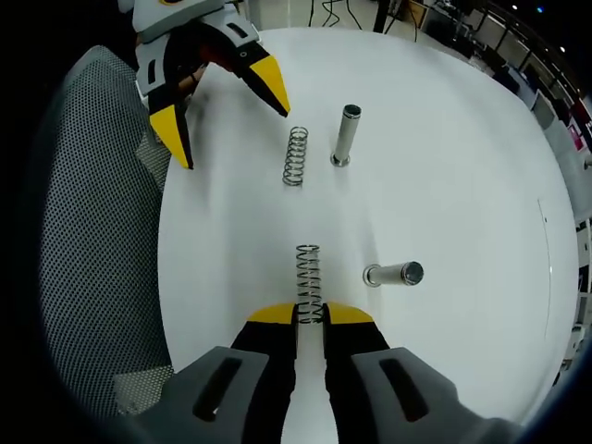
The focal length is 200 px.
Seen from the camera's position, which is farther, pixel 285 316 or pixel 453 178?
pixel 453 178

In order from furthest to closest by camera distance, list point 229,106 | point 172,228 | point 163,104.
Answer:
point 229,106
point 172,228
point 163,104

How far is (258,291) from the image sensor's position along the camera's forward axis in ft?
0.429

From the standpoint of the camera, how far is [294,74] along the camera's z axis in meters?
0.205

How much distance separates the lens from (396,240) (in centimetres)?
14.0

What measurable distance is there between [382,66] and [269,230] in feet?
0.991

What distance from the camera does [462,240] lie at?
138 millimetres

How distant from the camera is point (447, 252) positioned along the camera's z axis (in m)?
0.135

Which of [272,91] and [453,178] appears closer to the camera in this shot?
[272,91]

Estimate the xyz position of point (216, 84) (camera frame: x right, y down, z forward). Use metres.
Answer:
(-0.121, -0.190, 0.207)

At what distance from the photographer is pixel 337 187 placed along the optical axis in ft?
0.504

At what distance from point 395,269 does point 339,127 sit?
14.2 centimetres

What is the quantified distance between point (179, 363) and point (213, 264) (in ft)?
0.334

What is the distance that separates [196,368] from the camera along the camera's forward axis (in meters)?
0.043

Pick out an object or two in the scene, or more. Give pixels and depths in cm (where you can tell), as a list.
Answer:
- grey mesh chair (103, 232)
- spring (310, 272): 13.4 cm

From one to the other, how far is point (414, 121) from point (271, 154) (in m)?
0.168

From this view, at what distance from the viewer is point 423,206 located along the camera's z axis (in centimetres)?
14.8

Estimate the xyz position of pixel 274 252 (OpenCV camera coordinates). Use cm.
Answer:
(-2.1, 2.3, 13.9)
